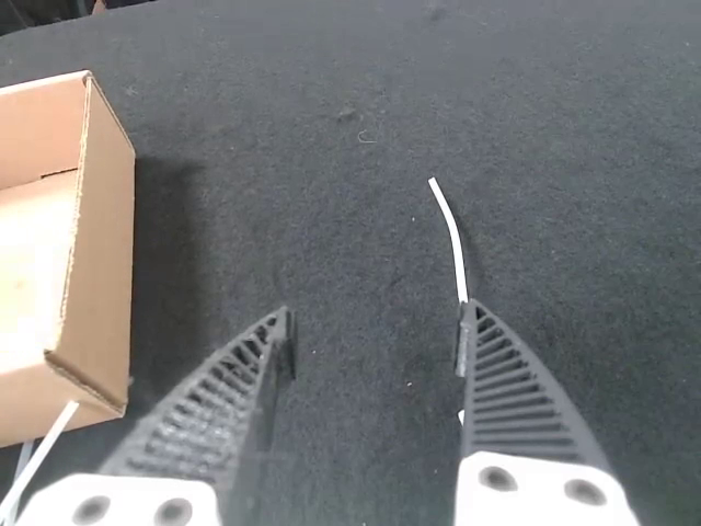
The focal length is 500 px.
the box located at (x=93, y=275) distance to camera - 7.3 inches
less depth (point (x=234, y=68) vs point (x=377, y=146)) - Point (x=377, y=146)
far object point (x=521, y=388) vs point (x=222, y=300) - Point (x=222, y=300)
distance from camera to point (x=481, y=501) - 2.9 inches
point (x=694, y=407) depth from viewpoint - 6.9 inches
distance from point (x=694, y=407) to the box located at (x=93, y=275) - 8.7 inches
